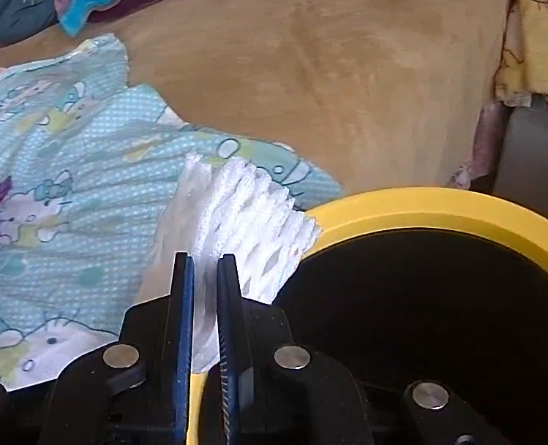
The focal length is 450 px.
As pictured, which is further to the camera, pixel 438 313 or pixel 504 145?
pixel 504 145

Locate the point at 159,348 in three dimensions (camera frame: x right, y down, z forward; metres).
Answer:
(-0.022, 0.026, 0.085)

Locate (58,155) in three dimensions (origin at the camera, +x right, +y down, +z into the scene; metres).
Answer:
(-0.219, -0.066, 0.419)

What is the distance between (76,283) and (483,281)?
29.3cm

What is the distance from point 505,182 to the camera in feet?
2.440

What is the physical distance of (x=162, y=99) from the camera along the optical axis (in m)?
0.485

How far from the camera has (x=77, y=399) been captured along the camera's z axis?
0.217 feet

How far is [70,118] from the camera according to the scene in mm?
476

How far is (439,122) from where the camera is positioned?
545 millimetres

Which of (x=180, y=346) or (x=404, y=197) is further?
(x=404, y=197)

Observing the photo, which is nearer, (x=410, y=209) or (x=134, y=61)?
(x=410, y=209)

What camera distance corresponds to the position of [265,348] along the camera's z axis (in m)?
0.091

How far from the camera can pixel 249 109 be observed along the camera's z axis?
444 mm

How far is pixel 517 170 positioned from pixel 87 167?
27.00 inches

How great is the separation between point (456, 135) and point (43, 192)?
550mm

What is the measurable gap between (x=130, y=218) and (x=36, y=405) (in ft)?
0.949

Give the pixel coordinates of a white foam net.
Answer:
(244, 218)

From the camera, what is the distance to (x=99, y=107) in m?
0.434
